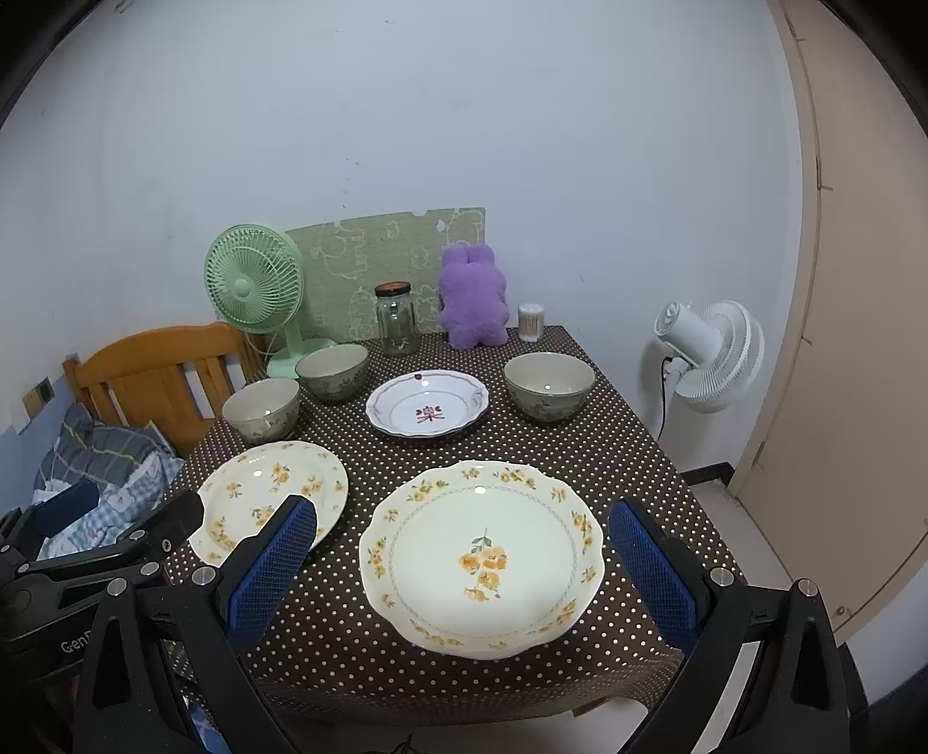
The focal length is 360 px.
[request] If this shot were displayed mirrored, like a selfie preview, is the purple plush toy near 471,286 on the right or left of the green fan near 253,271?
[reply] Left
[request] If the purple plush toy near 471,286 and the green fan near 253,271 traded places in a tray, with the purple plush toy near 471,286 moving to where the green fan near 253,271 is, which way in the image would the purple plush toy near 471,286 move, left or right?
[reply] Left
